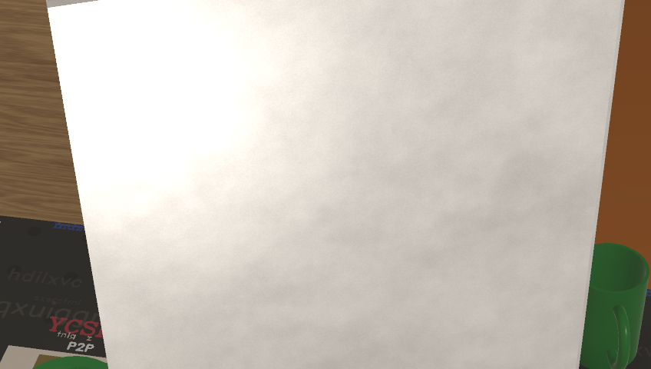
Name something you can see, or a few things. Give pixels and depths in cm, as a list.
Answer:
- mug (614, 309): 129.2 cm

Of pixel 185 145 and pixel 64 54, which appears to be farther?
pixel 185 145

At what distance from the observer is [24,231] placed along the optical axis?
151.5 cm

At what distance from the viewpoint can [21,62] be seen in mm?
2507

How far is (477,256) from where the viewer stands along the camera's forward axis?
86.3cm

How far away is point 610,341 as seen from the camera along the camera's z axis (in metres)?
1.323

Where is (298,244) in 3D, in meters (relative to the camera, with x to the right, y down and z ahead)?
(-0.015, 0.033, 0.824)

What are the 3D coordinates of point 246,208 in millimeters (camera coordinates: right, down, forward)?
(-42, 13, 799)

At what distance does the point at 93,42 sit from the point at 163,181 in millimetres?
96

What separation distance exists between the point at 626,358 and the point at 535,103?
0.543 metres

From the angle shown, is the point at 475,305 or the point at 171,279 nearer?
the point at 171,279

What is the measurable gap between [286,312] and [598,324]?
531 millimetres

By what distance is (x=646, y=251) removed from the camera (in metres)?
2.812

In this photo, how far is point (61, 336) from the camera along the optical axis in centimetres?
139.8

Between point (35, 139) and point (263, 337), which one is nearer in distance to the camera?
point (263, 337)

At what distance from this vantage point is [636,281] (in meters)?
1.339

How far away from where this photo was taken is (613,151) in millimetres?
3049

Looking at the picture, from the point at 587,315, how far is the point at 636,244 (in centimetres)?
155.7
